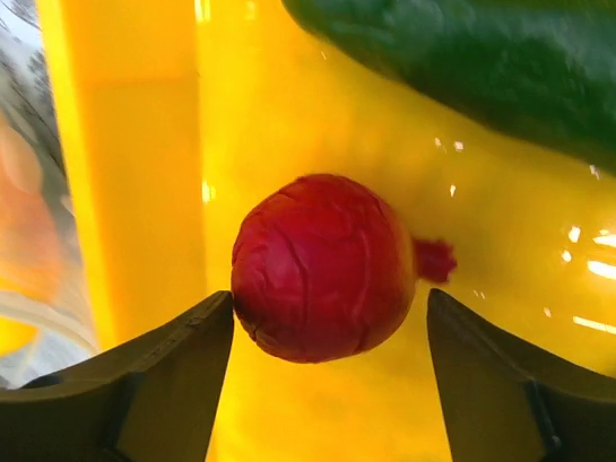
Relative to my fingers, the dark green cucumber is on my right.
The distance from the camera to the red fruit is 125 mm.
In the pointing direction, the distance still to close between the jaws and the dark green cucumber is 18 mm.
